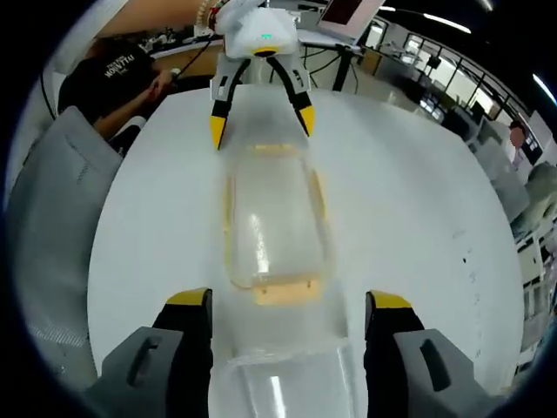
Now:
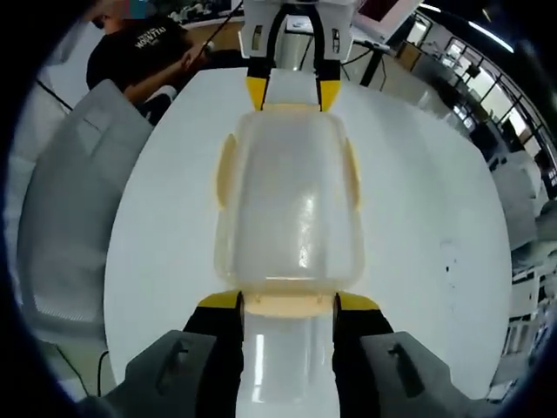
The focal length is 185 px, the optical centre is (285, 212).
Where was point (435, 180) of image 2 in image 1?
[429, 172]
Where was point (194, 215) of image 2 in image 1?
[175, 254]
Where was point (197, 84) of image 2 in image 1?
[166, 107]
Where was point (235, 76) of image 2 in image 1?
[203, 97]
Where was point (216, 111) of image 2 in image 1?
[188, 132]
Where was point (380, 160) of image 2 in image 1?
[374, 161]
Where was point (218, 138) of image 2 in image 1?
[193, 160]
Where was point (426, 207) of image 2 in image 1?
[428, 201]
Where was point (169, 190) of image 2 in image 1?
[143, 227]
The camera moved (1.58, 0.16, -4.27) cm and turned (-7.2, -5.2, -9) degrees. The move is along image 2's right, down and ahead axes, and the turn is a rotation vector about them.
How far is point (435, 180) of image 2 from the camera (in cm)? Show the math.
Same point in image 1: (429, 172)
Lens distortion: too large to triangulate
Depth ≈ 30.7 cm
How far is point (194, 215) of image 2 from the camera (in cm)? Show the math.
Same point in image 1: (175, 254)
Lens distortion: too large to triangulate
Depth ≈ 22.6 cm
